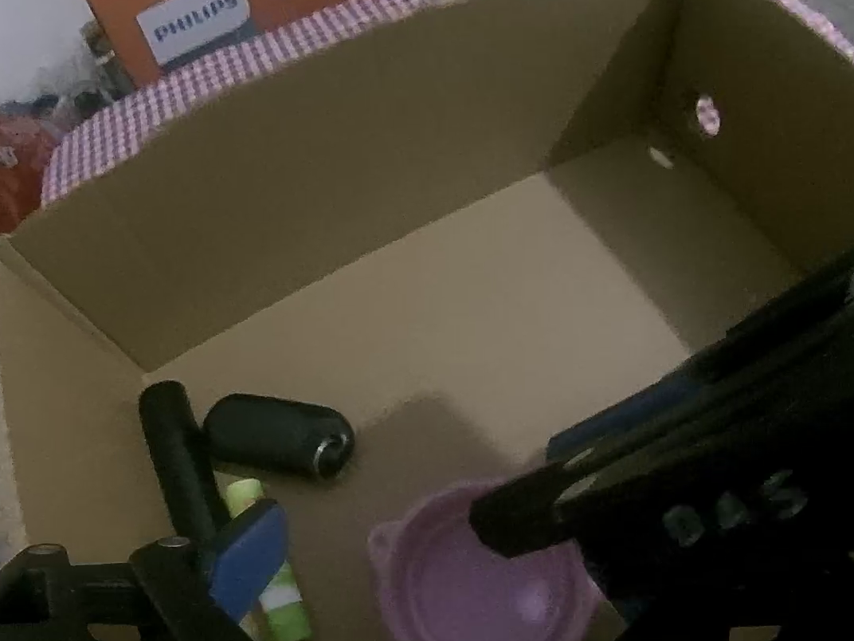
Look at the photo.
### The black tube stays put; if you carried the cardboard box seen at (x=354, y=167) there, would you move it right or left across the image?
left

### If the stubby black cylinder seen at (x=274, y=438) had to go to where the black tube seen at (x=178, y=462) is, what would the move be in the camera's left/right, up/down and forward/back directions? Answer in cm.
3.8 centimeters left, 1.0 centimeters down, 0.6 centimeters back

### Looking at the gripper camera image, is the stubby black cylinder wider than 5 centimeters? Write 1 for yes and 0 for no.
0

### Down or up in the picture: which way must the cardboard box seen at (x=354, y=167) go to end up at the black tube?
down

